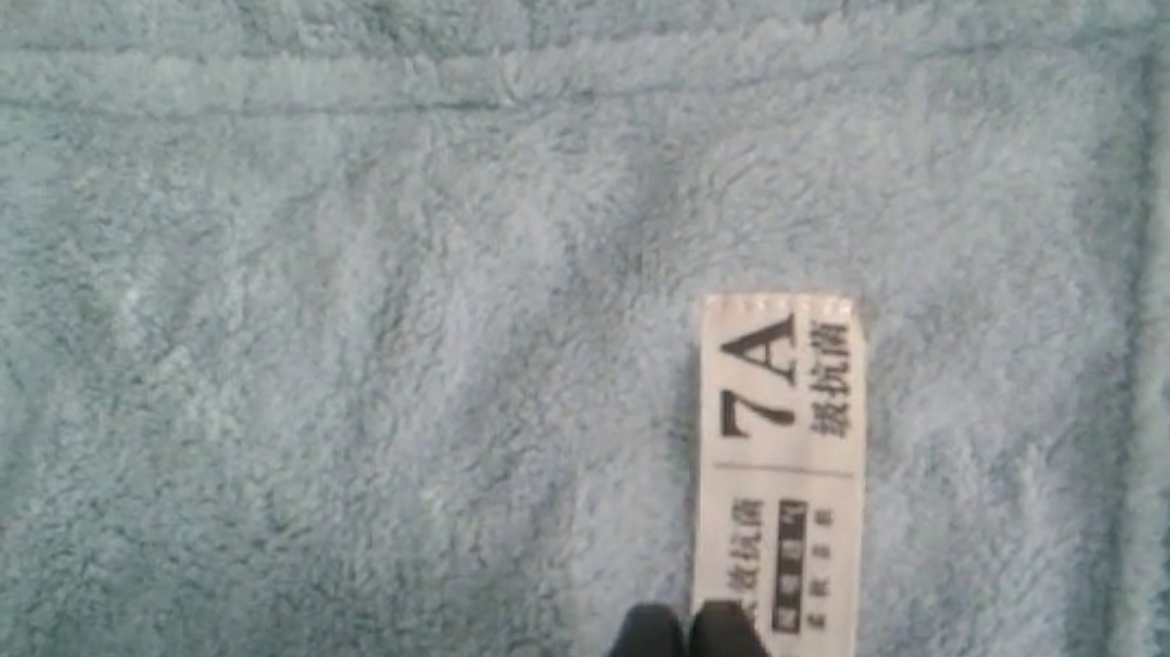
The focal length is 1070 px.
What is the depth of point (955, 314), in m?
0.133
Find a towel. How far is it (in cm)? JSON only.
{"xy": [375, 220], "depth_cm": 14.4}
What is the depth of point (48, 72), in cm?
15.3
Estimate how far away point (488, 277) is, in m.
0.141
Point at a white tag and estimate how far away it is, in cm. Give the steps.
Position in the image: (779, 355)
Edge pixels: (698, 512), (859, 517)
Size in the image = √((859 - 698)² + (517 - 512)²) = 161 px
Actual size ≈ 2.0 cm
Distance = focal length × actual size / size in the image = 1070 × 2.0 / 161 = 13.3 cm
